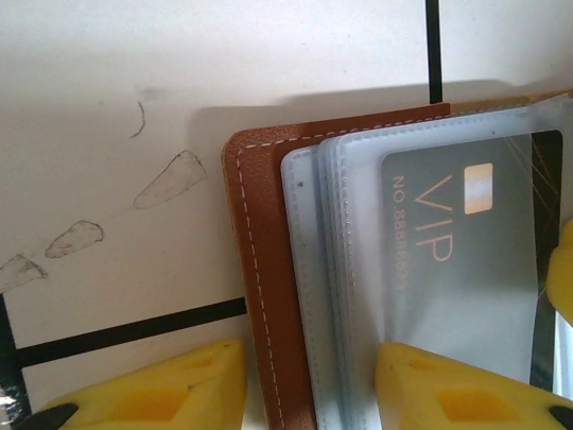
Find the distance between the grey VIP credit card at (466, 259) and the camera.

~0.092 m

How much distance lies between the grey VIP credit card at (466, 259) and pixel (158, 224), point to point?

~0.067 m

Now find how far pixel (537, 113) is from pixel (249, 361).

~0.088 m

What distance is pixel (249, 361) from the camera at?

~0.097 m

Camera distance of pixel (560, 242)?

~0.104 m

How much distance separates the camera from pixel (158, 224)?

~0.086 m

